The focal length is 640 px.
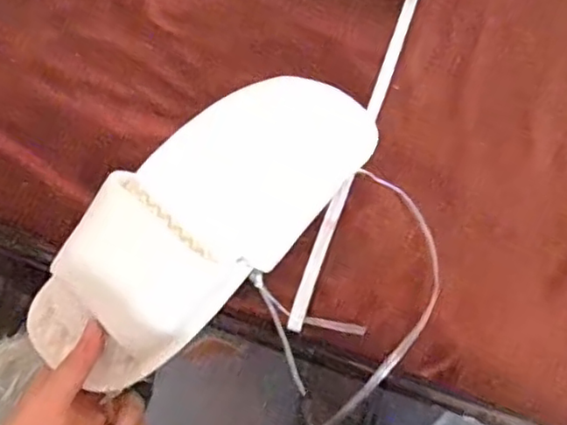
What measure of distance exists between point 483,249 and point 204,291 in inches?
7.31

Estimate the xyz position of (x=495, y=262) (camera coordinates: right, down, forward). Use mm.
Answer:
(138, 32, 426)

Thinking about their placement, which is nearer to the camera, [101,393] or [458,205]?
[101,393]

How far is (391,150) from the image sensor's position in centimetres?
45.8

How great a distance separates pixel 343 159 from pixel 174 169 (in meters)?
0.110

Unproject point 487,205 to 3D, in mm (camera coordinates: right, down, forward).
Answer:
(139, -5, 446)

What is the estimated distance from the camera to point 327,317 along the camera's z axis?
0.413 meters

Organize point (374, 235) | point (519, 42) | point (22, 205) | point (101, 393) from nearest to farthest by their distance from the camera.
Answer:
point (101, 393)
point (374, 235)
point (519, 42)
point (22, 205)

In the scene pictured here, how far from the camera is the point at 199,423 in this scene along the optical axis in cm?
62.9

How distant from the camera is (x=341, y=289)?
418mm

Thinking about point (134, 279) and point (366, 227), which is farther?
point (366, 227)

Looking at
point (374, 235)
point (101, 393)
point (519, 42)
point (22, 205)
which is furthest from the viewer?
point (22, 205)

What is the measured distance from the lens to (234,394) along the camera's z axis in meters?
0.635

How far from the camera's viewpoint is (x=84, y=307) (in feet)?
1.307

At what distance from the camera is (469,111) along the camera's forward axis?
47.5cm

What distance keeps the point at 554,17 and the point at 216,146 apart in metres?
0.289

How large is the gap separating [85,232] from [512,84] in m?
0.324

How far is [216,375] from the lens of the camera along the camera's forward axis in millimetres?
645

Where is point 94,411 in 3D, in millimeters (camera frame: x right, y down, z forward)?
(-114, 121, 391)

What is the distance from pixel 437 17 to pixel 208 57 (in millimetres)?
182

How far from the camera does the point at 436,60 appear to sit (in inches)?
19.25

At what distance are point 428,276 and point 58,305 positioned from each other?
238mm

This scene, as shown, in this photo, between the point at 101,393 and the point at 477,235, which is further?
the point at 477,235
